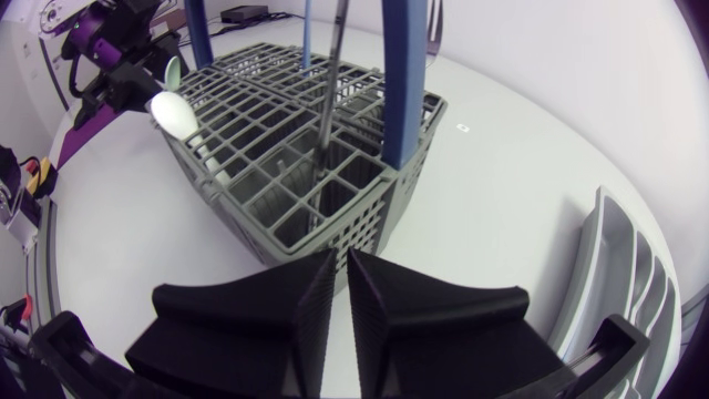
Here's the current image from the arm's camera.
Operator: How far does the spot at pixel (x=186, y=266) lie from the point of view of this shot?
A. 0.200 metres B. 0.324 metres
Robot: A.
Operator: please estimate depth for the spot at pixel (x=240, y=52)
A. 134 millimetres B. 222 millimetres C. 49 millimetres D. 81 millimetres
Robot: B.
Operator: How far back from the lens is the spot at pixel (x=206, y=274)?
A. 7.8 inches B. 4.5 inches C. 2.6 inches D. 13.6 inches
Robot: A.
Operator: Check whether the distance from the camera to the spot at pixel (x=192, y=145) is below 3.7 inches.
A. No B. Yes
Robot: A.
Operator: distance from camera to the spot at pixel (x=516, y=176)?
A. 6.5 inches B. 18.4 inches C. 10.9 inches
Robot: C.
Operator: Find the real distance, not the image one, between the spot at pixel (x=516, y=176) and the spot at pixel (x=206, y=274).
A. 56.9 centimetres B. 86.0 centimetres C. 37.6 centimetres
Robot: C.
